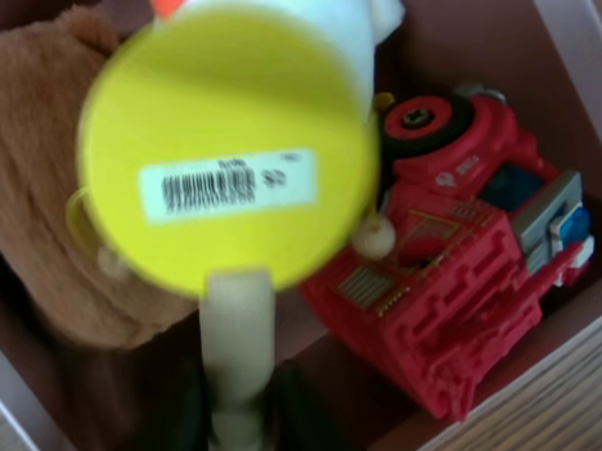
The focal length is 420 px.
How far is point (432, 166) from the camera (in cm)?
13.3
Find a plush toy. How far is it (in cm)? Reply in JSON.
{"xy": [12, 193], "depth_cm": 10.2}
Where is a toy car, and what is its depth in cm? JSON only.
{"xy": [449, 296], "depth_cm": 11.5}
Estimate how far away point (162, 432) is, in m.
0.064
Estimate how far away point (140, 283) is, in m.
0.119
